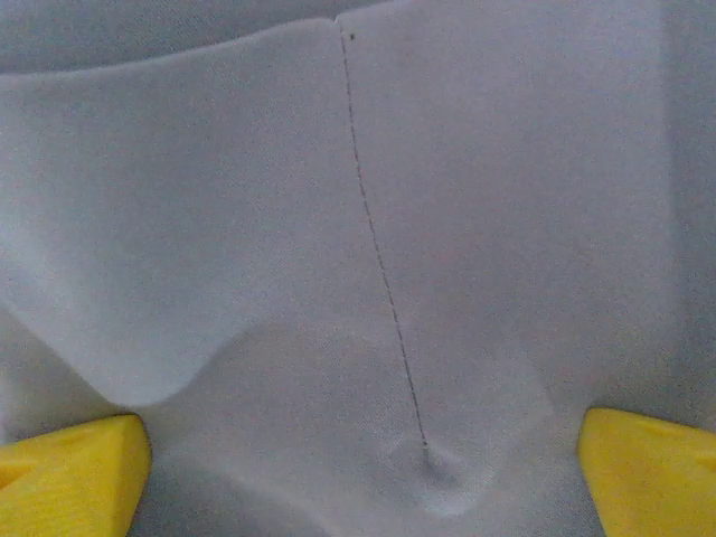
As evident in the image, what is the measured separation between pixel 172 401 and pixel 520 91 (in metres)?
0.093

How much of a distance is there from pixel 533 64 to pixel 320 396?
79 mm

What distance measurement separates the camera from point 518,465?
0.098m

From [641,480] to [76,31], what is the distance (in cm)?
13.1

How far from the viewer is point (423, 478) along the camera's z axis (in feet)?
0.324

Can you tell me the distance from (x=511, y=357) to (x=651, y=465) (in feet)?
0.099

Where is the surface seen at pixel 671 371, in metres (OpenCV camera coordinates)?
(0.066, 0.022, 0.091)

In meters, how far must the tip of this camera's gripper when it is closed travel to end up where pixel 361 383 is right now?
0.011

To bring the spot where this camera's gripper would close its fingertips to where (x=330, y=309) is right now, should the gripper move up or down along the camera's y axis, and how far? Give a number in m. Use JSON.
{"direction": "up", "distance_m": 0.027}

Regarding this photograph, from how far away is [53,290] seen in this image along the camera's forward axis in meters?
0.087

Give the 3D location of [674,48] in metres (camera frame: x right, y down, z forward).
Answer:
(0.059, -0.041, 0.081)

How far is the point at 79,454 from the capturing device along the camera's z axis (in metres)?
0.074

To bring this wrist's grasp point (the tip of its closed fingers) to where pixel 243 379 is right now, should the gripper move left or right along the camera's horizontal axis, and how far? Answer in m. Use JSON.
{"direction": "left", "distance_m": 0.025}

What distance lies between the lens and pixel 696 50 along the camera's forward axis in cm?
8.0

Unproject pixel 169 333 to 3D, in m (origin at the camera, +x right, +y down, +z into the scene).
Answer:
(-0.039, 0.013, 0.089)

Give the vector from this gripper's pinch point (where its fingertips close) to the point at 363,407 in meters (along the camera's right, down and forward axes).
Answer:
(0.000, -0.005, 0.002)

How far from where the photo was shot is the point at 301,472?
0.315 ft

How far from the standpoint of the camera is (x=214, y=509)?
0.095 meters

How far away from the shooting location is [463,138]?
0.085 m

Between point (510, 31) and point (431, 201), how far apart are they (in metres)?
0.035

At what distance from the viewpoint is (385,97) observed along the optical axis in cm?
8.3

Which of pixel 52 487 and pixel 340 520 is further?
pixel 340 520

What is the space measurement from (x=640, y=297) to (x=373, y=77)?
0.070m

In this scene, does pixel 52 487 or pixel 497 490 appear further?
pixel 497 490

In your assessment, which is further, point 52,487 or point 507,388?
point 507,388
